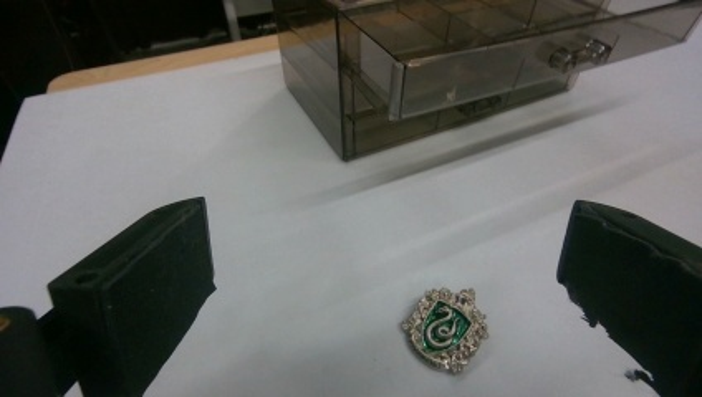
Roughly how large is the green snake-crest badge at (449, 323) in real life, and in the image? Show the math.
Real size ≈ 3.8 cm
Opposite edges: (424, 357), (474, 291)
Size in pixels = √((474 - 424)² + (357 - 291)²) = 83 px
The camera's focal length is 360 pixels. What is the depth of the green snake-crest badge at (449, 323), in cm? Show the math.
Distance = focal length × real size / size in pixels = 360 × 3.8 / 83 = 16.5 cm
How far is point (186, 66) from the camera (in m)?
0.413
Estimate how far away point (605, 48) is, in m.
0.197
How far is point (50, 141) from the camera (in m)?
0.295
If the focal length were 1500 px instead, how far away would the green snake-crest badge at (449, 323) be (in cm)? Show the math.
Distance = focal length × real size / size in pixels = 1500 × 3.8 / 83 = 68.7 cm
